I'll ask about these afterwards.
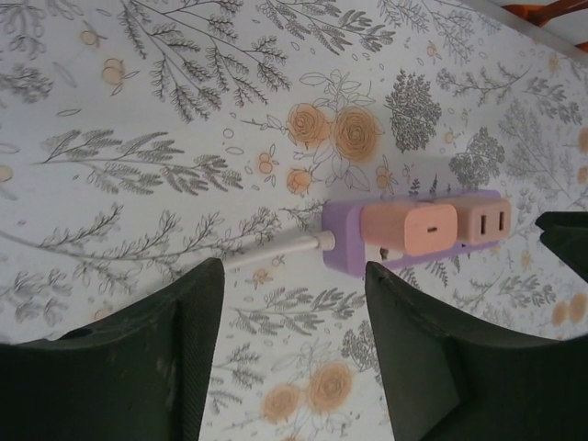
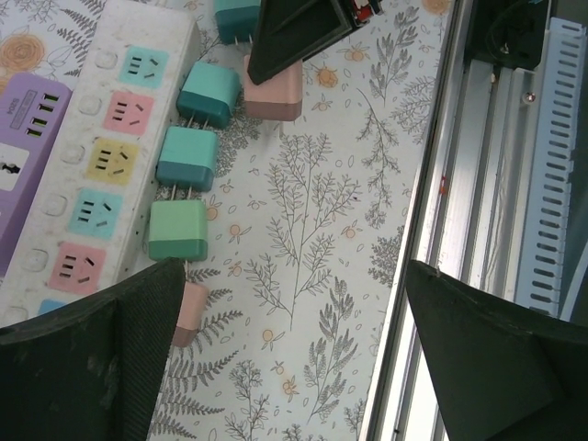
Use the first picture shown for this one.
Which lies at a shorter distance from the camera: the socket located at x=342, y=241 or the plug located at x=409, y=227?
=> plug
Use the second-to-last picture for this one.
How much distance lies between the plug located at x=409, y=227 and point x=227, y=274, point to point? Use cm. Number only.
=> 11.6
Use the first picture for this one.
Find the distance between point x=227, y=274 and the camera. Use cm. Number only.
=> 23.4
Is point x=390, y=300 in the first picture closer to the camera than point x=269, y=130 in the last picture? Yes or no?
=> yes
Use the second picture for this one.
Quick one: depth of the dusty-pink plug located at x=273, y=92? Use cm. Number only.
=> 26.0
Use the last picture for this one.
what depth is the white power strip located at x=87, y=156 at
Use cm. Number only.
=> 27.5
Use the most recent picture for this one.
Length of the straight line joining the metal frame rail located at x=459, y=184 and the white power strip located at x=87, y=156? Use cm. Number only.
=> 31.1
